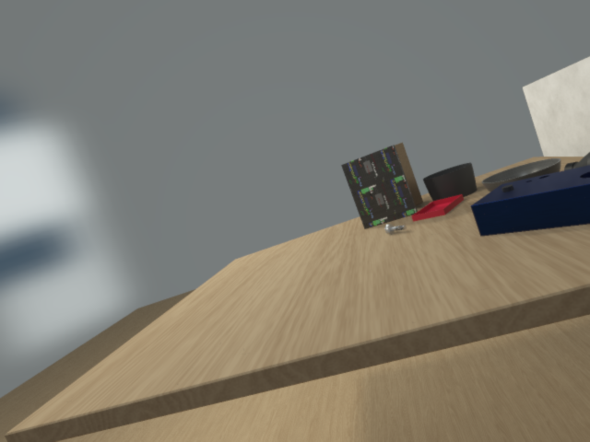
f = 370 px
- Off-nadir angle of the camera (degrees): 85
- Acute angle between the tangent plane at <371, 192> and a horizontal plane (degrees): 90
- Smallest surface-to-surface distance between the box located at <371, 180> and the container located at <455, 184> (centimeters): 5
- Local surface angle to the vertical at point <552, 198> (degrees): 0
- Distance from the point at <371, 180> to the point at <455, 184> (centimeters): 21
